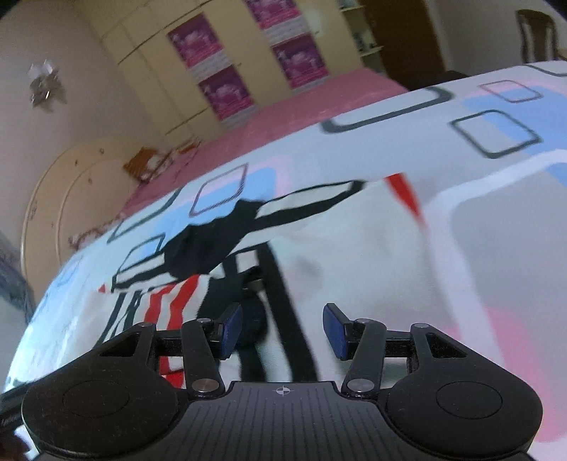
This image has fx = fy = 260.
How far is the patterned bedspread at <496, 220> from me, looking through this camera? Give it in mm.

163 mm

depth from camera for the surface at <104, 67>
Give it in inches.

60.5 in

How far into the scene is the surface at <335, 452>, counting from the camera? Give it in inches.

1.5 in

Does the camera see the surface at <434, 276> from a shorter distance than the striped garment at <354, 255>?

yes

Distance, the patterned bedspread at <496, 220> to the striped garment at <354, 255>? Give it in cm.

12.8 cm

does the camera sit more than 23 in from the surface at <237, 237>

no

